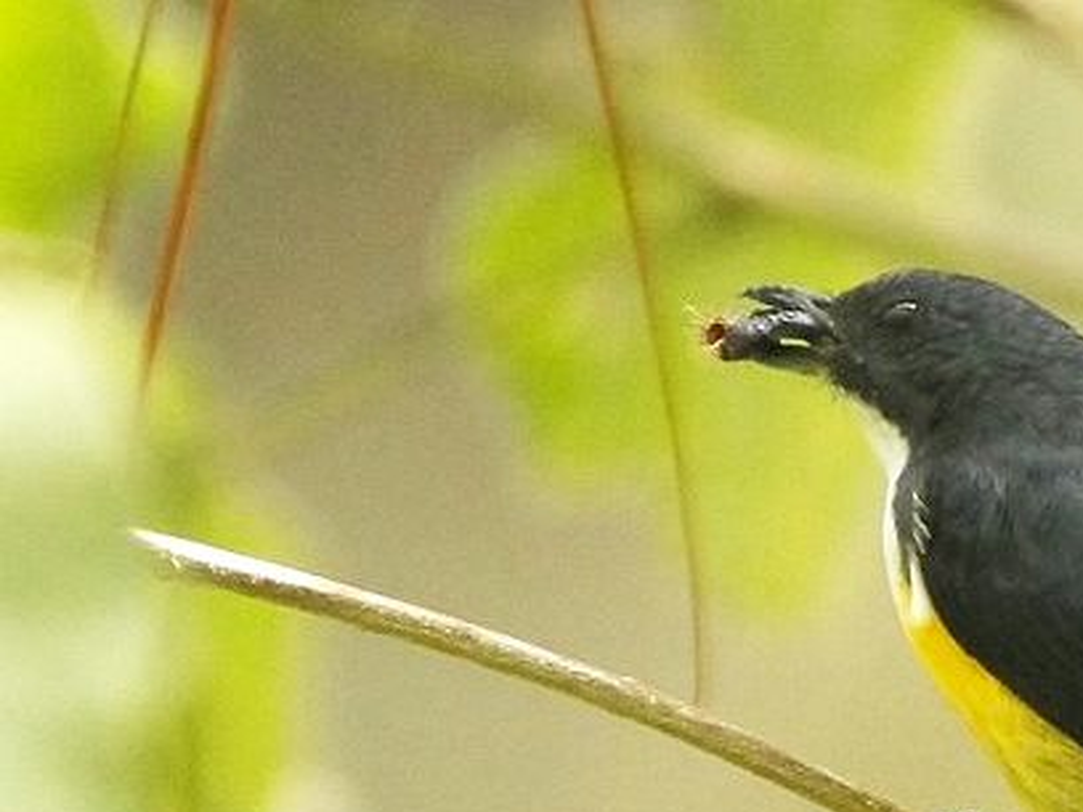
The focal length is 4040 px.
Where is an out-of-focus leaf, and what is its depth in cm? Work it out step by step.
Pixel: (611, 375)
Edges: (500, 168), (824, 561)
Apparent span = sqrt((824 - 500)^2 + (561 - 168)^2) = 509 px
Actual span ≈ 5.5 cm
Distance = focal length * actual span / apparent span = 4040 * 5.5 / 509 = 43.7 cm
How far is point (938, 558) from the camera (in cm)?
38.9
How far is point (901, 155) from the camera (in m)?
0.44
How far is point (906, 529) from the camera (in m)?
0.40
